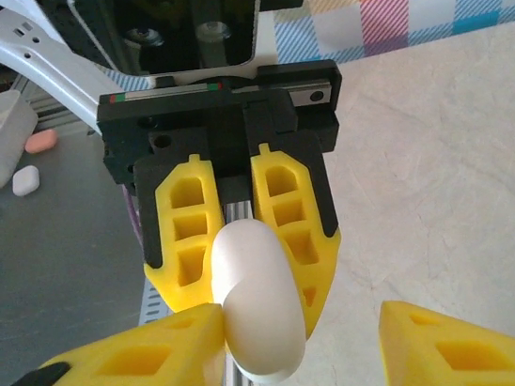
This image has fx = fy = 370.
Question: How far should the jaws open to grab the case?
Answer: 0.019m.

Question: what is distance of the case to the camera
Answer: 0.089m.

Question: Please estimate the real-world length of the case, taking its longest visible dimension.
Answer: 0.043m.

